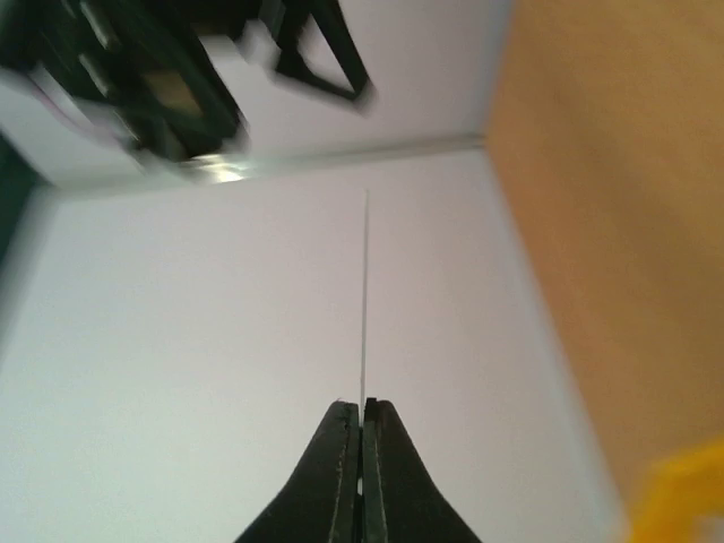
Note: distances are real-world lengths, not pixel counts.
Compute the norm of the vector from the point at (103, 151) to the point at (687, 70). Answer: 95.4 cm
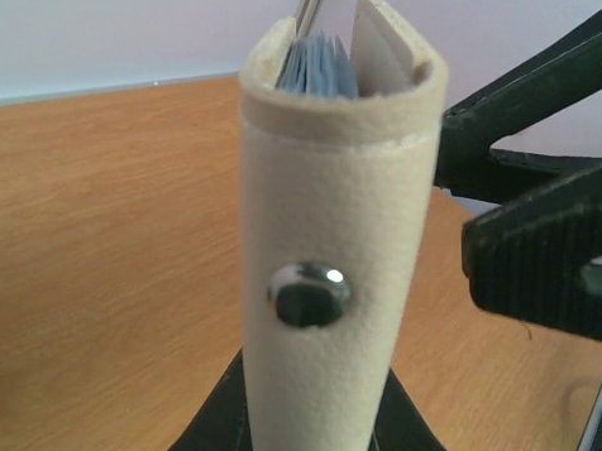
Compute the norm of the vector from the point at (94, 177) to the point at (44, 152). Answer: 6.4 cm
